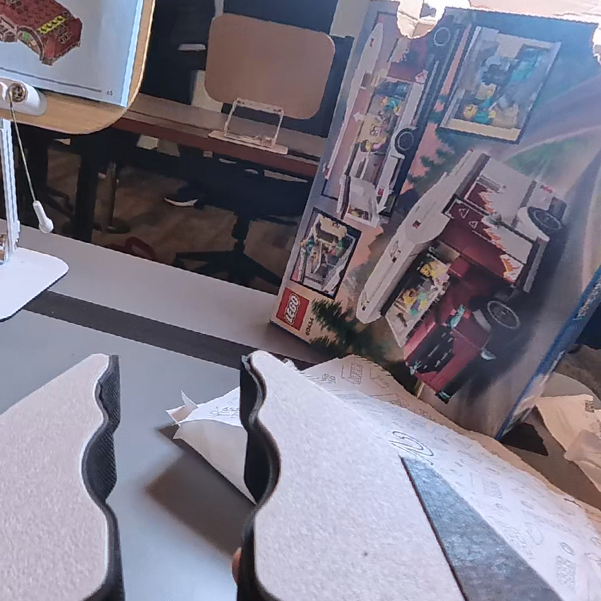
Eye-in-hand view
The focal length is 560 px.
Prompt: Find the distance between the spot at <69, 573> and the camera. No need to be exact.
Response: 63 mm.

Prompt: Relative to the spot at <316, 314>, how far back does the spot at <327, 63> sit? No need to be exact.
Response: 1171 mm.

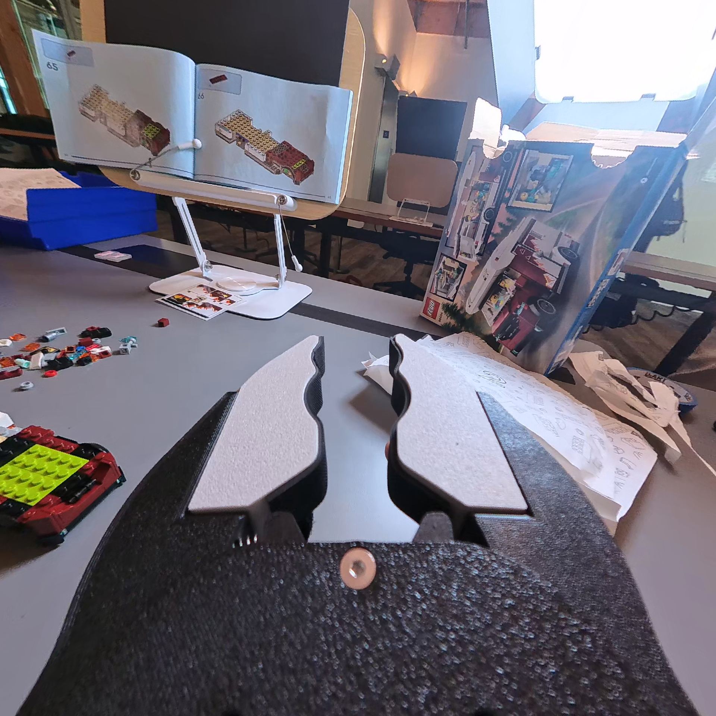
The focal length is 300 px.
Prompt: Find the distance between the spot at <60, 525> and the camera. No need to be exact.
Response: 169 mm.

